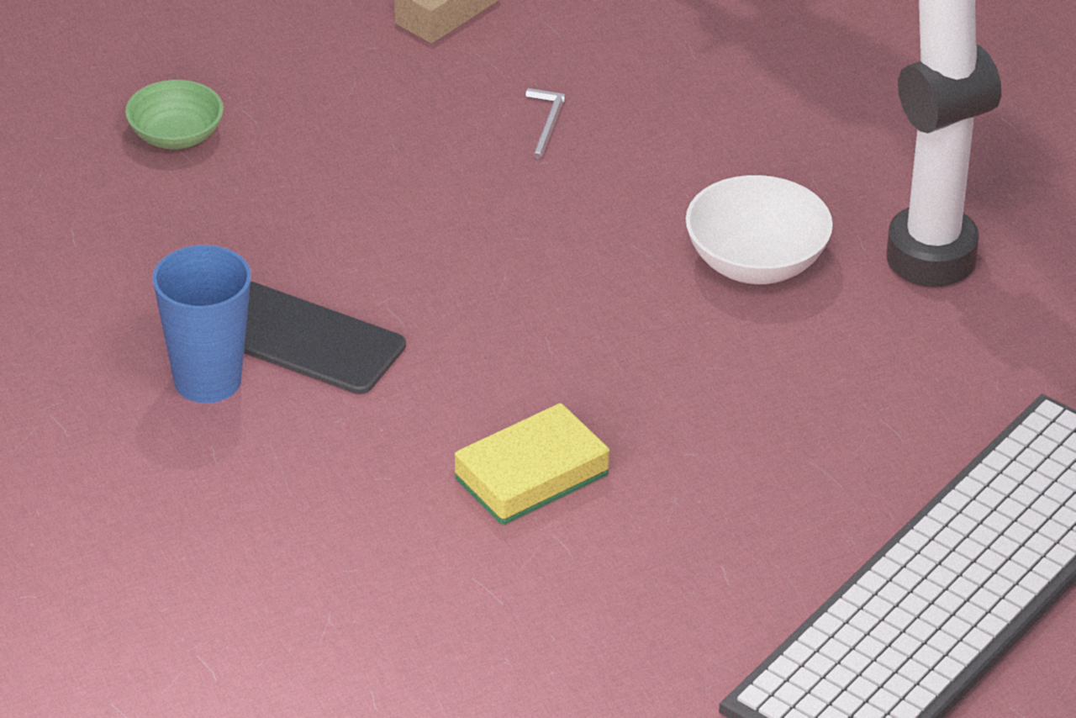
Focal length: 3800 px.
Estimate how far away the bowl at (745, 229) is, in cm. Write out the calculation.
Physical span ≈ 11.8 cm
Endpoints: (688, 229), (830, 229)
Span in the image = 830 − 688 = 142 px
Distance from the camera = focal length × physical span ÷ span in the image = 3800 × 11.8 ÷ 142 = 315.8 cm
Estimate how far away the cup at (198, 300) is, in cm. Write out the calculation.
Physical span ≈ 12.4 cm
Endpoints: (190, 400), (204, 245)
Span in the image = √((204 − 190)² + (400 − 245)²) = 156 px
Distance from the camera = focal length × physical span ÷ span in the image = 3800 × 12.4 ÷ 156 = 302.1 cm
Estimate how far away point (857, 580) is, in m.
2.854
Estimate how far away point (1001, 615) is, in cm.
282.5
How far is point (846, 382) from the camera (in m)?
3.043
